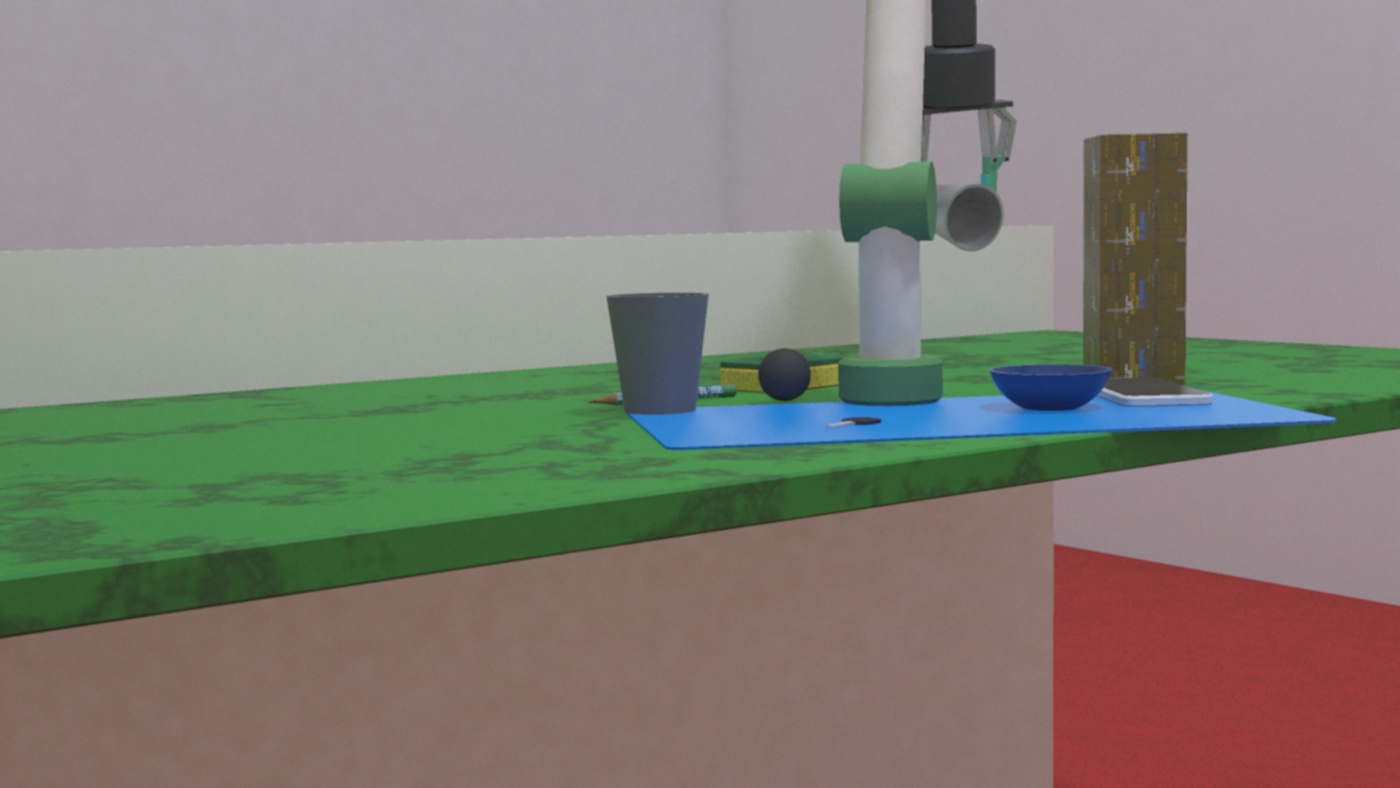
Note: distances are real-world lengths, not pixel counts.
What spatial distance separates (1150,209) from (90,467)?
0.873 m

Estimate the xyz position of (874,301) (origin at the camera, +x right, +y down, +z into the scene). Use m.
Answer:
(0.136, -0.072, 1.317)

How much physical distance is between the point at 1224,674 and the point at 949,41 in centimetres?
171.6

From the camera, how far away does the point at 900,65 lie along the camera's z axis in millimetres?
1324

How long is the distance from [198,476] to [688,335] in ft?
1.311

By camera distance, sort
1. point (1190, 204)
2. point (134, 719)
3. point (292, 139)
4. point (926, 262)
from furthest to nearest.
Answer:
point (292, 139) > point (1190, 204) > point (926, 262) > point (134, 719)

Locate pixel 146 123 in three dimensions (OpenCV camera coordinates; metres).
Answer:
(-1.344, -0.657, 4.110)

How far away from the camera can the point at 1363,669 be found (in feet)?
9.976

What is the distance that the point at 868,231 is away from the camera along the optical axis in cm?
131.3

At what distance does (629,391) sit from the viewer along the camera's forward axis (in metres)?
1.286

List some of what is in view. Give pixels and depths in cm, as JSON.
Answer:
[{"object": "box", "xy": [1135, 254], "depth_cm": 143.9}, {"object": "bowl", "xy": [1050, 385], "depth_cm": 122.9}]

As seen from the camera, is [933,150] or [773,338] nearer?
[773,338]

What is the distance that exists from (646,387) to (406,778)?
626 millimetres

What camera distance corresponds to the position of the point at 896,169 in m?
1.305

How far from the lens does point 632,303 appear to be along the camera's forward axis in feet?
4.150

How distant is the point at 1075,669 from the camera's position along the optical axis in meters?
3.079

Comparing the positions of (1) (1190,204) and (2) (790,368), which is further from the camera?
(1) (1190,204)

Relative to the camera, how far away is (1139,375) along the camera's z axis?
4.754 ft
